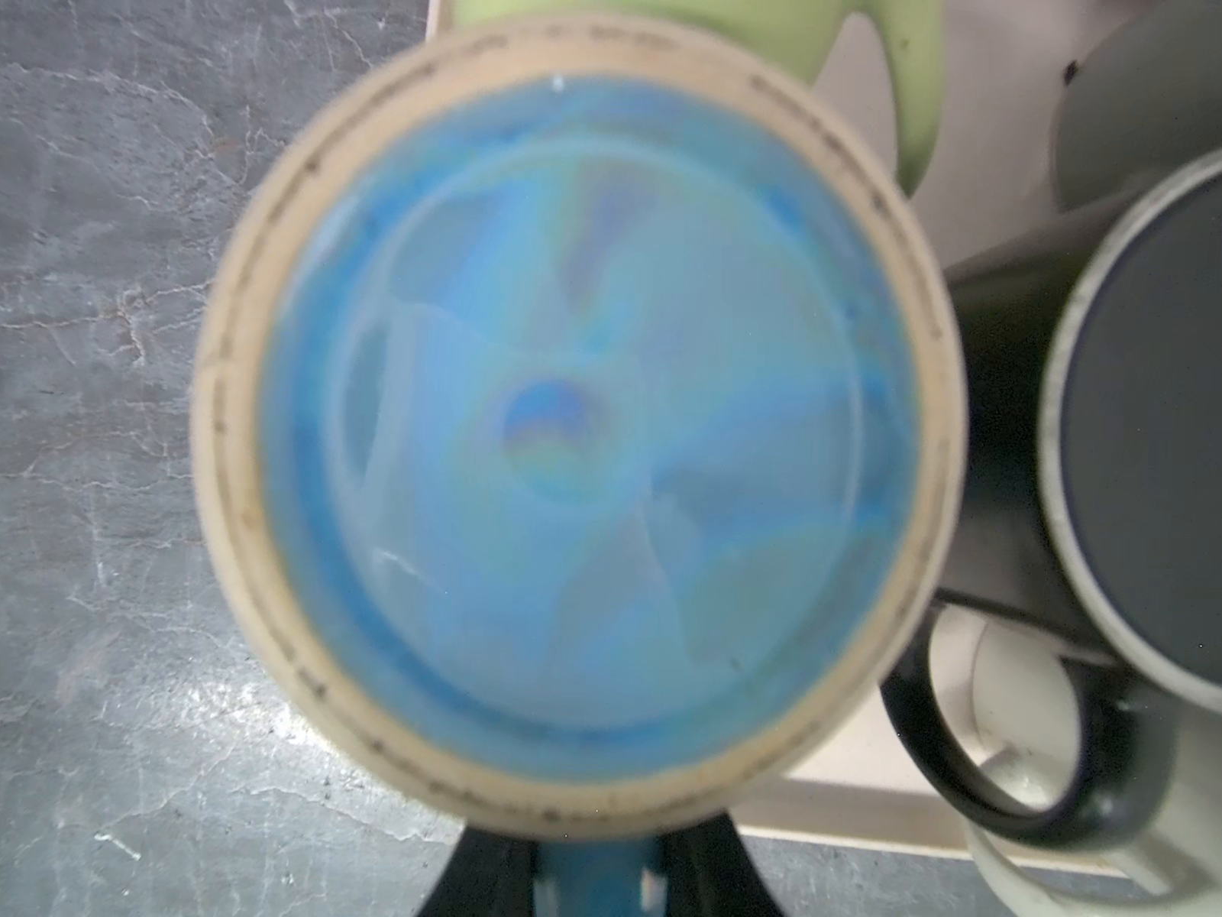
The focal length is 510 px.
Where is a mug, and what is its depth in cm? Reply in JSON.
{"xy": [1152, 533], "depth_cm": 7.4}
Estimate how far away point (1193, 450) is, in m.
0.075
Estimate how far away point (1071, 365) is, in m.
0.072
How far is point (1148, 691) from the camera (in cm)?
8.7
